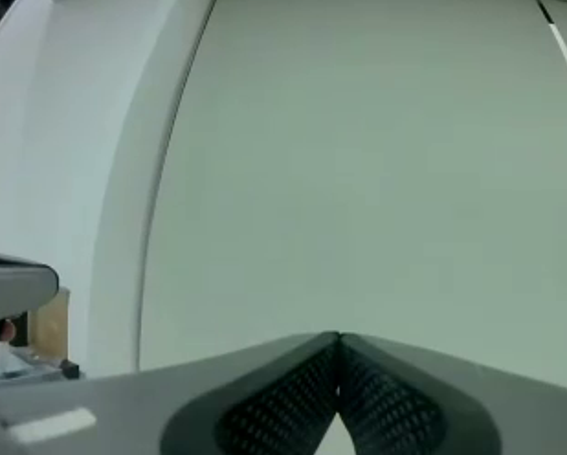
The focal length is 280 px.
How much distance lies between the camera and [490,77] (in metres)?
0.742

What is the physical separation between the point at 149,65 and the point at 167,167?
376 millimetres

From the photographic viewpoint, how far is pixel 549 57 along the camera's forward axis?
0.683m

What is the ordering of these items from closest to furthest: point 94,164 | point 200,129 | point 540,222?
point 540,222 < point 94,164 < point 200,129

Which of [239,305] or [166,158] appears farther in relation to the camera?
[166,158]

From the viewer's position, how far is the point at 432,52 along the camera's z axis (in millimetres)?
812

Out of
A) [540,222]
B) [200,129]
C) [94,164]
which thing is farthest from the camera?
[200,129]

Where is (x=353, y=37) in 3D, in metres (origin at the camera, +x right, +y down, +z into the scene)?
(0.249, -0.738, 0.897)

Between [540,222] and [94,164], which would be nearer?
[540,222]

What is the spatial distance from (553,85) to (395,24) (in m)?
0.698

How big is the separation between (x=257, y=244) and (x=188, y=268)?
0.247 metres

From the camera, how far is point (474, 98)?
750 millimetres

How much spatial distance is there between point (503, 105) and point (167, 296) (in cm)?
133.0

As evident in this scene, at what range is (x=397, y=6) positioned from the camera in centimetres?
88.0

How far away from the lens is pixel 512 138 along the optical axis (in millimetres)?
697

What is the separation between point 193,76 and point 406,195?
95.2 centimetres

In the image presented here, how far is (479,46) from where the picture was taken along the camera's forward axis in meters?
0.769

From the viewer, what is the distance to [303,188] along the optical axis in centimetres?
84.2

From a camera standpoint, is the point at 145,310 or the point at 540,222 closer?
the point at 540,222

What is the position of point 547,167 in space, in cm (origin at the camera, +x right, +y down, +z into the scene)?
(87.8, -18.3, 65.2)

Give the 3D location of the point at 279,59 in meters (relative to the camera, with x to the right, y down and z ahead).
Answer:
(-0.033, -0.640, 0.951)

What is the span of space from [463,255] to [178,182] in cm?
95.4

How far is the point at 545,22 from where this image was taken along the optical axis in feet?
2.295
